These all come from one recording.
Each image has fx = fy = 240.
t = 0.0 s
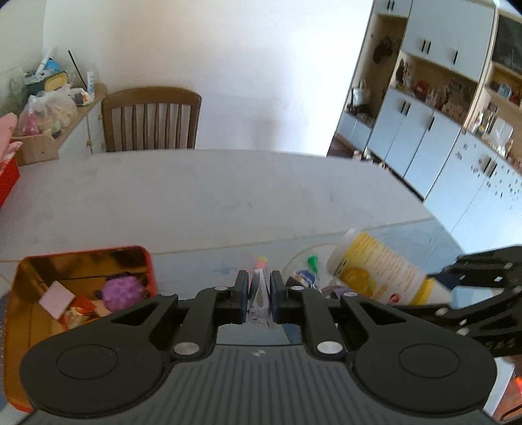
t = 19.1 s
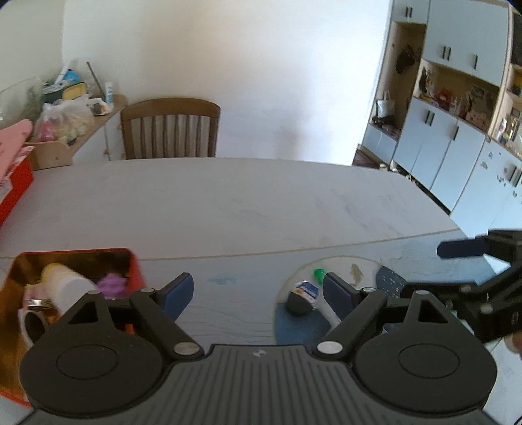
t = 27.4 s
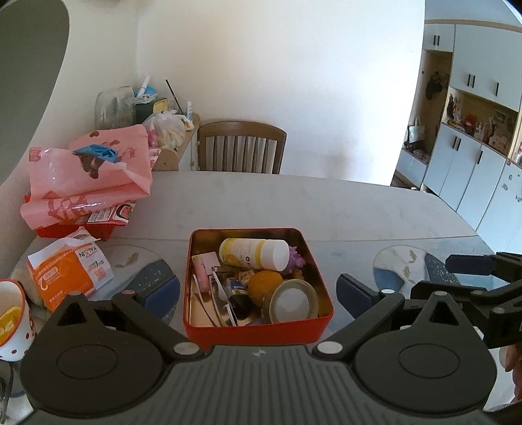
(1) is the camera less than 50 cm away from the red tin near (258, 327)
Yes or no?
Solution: yes
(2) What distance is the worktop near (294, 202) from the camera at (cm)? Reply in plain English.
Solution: About 61.0 cm.
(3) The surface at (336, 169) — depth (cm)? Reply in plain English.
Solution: I'd estimate 144.6 cm.
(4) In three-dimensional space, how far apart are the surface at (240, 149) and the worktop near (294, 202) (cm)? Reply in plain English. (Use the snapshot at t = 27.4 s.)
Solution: Around 75.5 cm, point to point.
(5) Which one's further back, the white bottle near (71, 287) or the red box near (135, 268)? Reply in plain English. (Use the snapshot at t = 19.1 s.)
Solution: It's the red box.
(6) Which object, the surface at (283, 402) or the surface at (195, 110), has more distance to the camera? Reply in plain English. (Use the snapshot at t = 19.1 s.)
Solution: The surface at (195, 110) is farther.
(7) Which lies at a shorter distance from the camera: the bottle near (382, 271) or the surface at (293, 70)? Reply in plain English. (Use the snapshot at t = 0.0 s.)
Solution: The nearer one is the bottle near (382, 271).
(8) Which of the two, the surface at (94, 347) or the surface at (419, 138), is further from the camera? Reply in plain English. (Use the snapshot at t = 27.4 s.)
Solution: Farther: the surface at (419, 138)
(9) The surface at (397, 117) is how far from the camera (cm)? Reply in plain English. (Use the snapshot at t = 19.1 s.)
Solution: Roughly 256.4 cm from the viewpoint.
